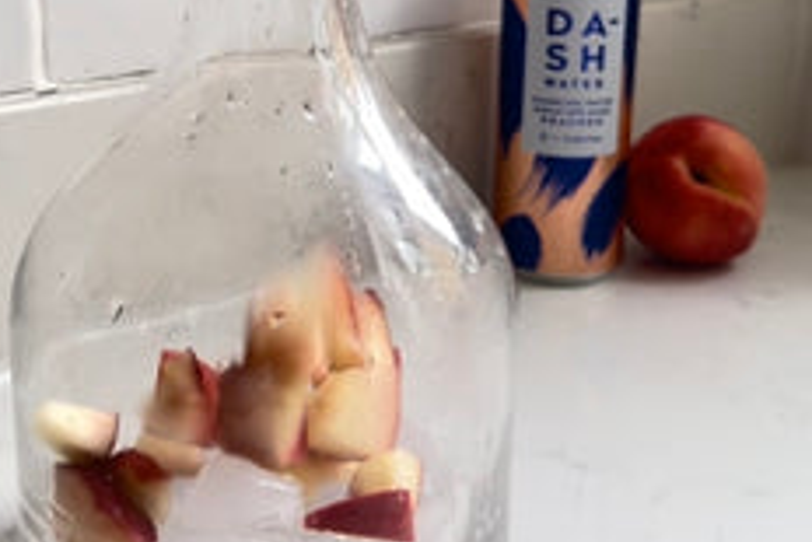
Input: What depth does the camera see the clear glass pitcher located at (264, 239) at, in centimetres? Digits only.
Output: 63.3
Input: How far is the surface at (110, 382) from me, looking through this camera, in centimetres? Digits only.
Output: 64.9
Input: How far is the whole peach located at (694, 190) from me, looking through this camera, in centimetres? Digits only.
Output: 95.3
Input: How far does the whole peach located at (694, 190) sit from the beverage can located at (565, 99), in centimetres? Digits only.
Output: 7.7
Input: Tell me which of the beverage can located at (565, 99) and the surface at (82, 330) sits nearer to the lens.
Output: surface at (82, 330)
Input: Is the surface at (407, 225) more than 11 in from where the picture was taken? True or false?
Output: True
